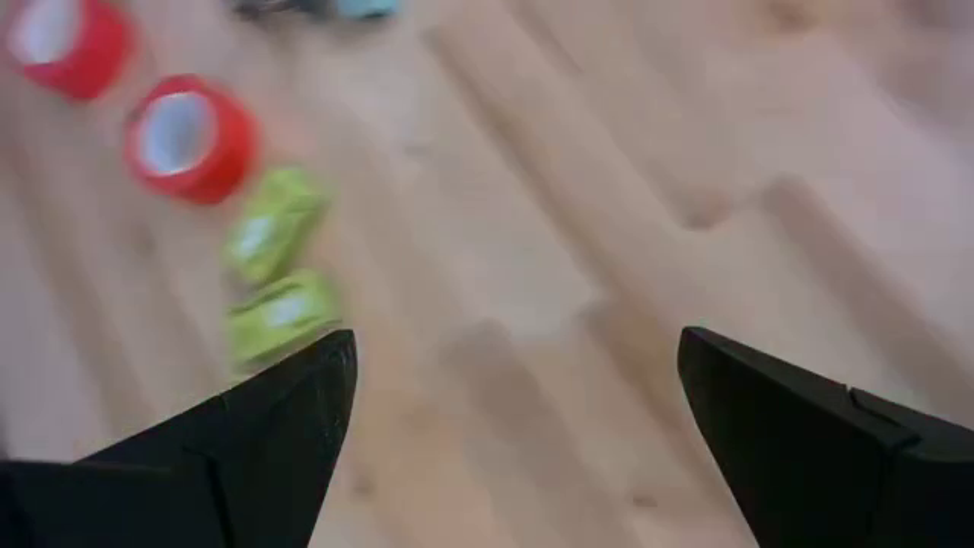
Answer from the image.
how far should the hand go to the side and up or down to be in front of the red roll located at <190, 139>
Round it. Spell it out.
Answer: Left by sixteen centimetres; up by three centimetres
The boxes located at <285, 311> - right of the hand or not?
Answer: No
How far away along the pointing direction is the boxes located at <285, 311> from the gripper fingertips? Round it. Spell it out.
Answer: Eleven centimetres
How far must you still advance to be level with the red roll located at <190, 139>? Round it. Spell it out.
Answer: Fifteen centimetres
